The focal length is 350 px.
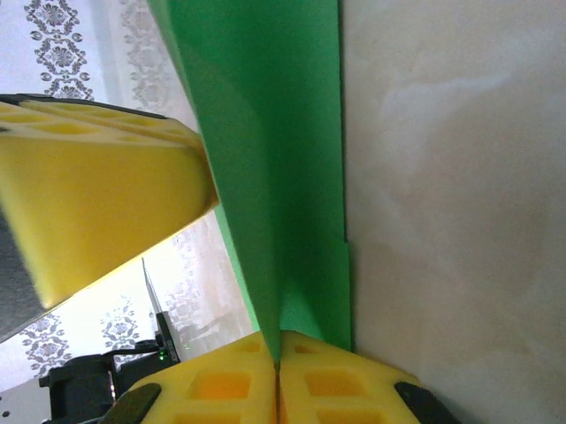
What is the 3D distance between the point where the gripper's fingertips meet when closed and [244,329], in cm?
7.1

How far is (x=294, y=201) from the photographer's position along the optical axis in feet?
0.253

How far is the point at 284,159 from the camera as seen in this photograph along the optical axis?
7.4cm

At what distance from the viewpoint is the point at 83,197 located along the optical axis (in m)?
0.067

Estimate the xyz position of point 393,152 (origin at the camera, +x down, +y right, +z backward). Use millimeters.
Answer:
(-11, 19, -61)

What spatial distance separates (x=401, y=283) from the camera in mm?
65

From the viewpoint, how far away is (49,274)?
0.067 metres

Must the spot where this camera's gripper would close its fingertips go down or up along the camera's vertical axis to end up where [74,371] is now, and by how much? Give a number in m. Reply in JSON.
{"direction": "down", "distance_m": 0.145}

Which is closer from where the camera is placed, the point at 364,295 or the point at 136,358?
the point at 364,295

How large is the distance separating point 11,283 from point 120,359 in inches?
17.09

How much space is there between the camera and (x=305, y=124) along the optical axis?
7.1 cm

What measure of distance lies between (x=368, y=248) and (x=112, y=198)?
5.3cm

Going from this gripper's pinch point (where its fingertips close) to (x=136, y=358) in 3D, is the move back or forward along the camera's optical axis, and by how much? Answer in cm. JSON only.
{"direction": "forward", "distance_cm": 35.3}

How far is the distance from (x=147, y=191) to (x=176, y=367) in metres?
0.036

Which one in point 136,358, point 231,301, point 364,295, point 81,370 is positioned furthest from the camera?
point 136,358

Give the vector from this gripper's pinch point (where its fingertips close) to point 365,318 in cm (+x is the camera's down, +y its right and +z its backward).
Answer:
(-1.3, 1.8, 1.7)

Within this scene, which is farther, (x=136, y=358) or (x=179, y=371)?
(x=136, y=358)

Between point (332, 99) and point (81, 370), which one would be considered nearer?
point (332, 99)

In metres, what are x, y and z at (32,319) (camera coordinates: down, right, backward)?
(0.022, -0.053, -0.072)

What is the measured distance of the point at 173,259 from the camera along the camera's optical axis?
0.325 metres

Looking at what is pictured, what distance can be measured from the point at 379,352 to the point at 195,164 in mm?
57

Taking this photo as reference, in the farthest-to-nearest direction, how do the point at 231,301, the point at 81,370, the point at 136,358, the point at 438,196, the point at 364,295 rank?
the point at 136,358
the point at 81,370
the point at 231,301
the point at 364,295
the point at 438,196

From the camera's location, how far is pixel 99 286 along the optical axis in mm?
695

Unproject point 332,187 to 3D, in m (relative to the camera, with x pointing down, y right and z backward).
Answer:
(-0.006, 0.010, -0.073)

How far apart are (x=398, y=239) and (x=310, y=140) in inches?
1.04

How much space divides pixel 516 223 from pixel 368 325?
0.041 meters

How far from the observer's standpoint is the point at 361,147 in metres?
0.067
